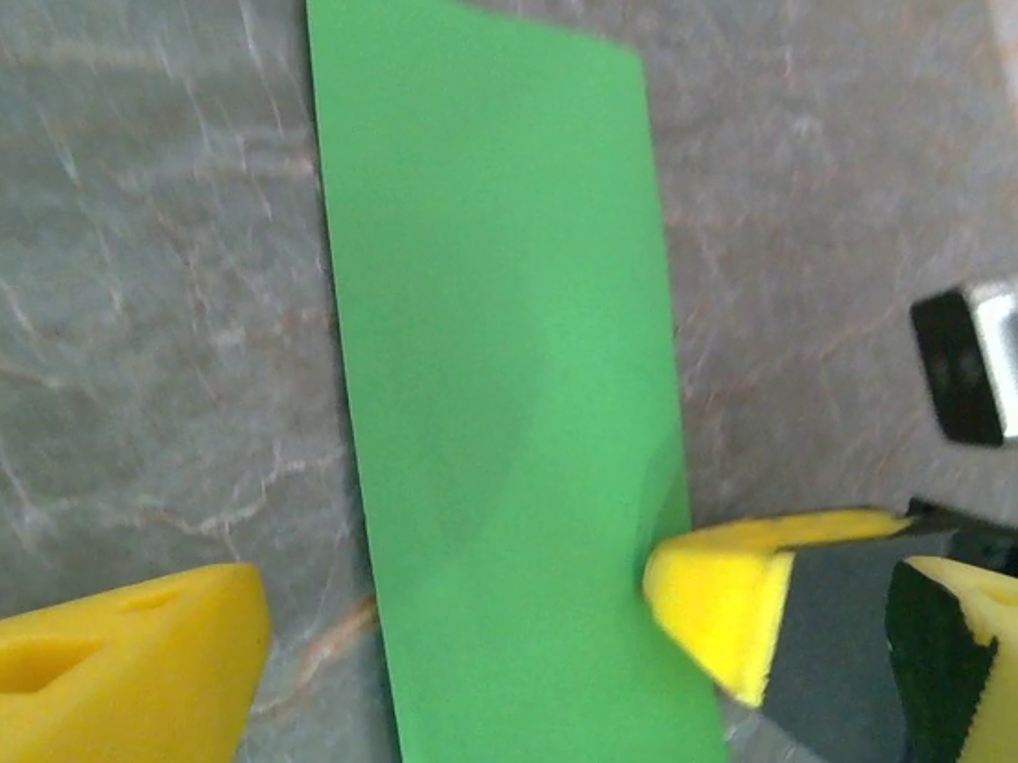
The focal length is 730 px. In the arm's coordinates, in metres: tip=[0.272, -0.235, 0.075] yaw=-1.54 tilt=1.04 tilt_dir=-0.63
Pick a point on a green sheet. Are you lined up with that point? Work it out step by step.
Green sheet: pixel (500, 255)
Going straight down, the gripper lands at: (344, 586)
Offset right in the picture ≈ 0.033 m
Offset up in the picture ≈ 0.075 m
Picture right, in the arm's axes = (cos(yaw), sin(yaw)) = (cos(-1.54), sin(-1.54)) = (0.031, -1.000)
Picture up, in the arm's axes = (-sin(yaw), cos(yaw)) = (1.000, 0.031)
Move = offset right * picture right + offset up * picture up = 0.033 * (0.031, -1.000) + 0.075 * (1.000, 0.031) = (0.076, -0.031) m
Target = tip + move = (0.272, -0.235) + (0.076, -0.031) = (0.348, -0.266) m
Length of the move = sqrt(0.076^2 + (-0.031)^2) = 0.082 m
Lined up (within 0.02 m)? 0.082 >= 0.02, so no
